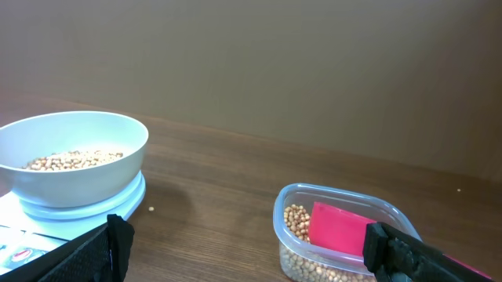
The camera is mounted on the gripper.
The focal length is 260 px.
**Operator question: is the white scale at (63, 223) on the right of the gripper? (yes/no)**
No.

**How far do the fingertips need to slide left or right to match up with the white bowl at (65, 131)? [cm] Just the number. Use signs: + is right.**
-26.7

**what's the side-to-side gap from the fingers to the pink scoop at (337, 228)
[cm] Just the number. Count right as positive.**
9.4

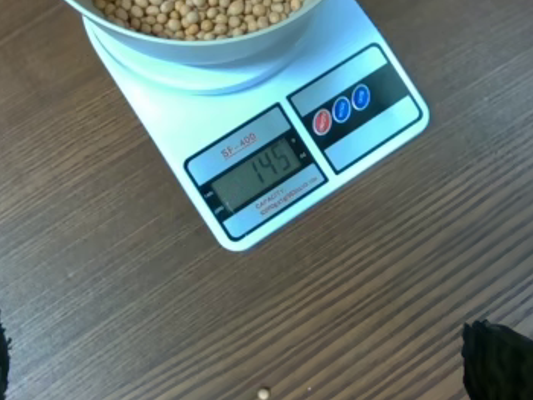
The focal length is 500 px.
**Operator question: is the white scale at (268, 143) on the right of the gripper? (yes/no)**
Yes.

